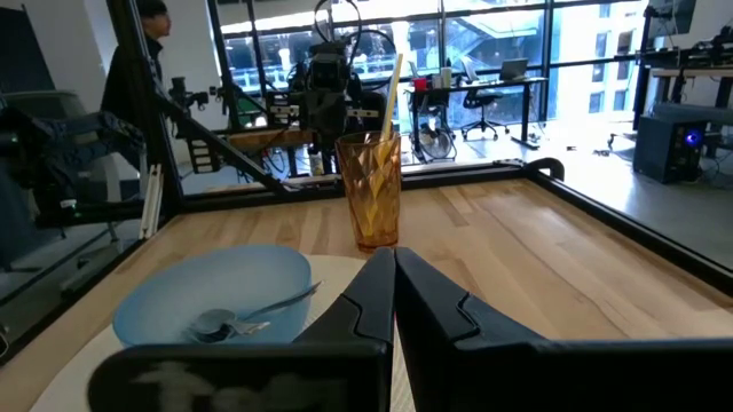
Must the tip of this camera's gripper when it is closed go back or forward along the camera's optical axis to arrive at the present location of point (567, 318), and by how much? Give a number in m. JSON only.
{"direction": "forward", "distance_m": 0.247}

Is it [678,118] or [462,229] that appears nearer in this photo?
[462,229]

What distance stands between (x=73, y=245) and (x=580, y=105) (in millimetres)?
5424

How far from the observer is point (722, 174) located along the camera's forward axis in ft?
9.528

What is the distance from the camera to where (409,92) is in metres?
3.954

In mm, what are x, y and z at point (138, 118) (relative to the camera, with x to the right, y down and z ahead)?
(-418, -159, 685)

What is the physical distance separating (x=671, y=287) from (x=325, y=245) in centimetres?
41.7

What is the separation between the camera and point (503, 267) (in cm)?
45.4

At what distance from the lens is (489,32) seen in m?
4.420

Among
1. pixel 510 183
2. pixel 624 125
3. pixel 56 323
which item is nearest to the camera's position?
pixel 56 323

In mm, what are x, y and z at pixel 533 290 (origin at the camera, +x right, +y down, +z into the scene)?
(184, 94, 405)

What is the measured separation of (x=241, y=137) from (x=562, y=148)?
3656mm

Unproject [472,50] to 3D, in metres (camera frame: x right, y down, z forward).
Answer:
(1.308, -1.855, 4.488)

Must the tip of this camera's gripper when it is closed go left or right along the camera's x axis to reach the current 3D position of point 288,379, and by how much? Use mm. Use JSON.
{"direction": "left", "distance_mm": 17}

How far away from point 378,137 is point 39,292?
2.660 meters

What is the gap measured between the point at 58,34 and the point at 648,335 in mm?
4116

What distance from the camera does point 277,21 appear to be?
13.599 feet

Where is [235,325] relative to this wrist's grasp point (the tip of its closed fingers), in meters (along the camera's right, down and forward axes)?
(-0.140, 0.104, 0.265)

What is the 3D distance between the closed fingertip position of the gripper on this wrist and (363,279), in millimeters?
29

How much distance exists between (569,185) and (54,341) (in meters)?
0.764

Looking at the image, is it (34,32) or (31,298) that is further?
(34,32)

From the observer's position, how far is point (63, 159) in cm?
76.5

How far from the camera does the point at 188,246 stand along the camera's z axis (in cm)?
60.3

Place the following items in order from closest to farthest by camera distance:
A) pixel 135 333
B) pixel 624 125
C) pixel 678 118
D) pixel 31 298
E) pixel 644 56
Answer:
pixel 135 333, pixel 31 298, pixel 678 118, pixel 644 56, pixel 624 125

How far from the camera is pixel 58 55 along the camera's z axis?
304.6cm

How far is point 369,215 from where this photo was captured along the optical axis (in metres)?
0.504

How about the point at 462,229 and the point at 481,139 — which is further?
the point at 481,139
